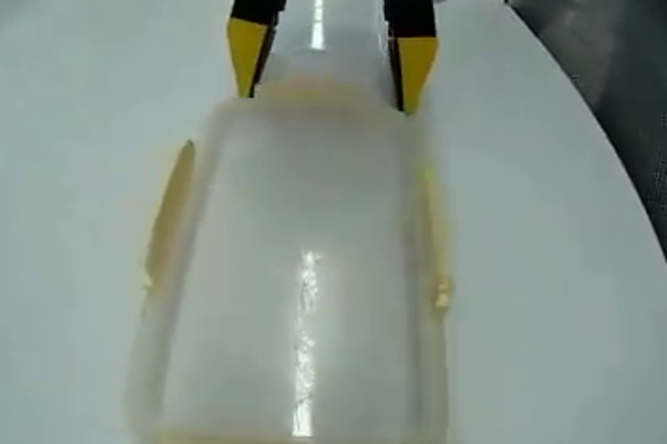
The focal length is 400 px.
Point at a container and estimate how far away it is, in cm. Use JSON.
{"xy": [287, 380], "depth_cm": 13.8}
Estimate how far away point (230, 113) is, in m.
0.203
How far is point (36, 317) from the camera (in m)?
0.146
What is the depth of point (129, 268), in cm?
15.8
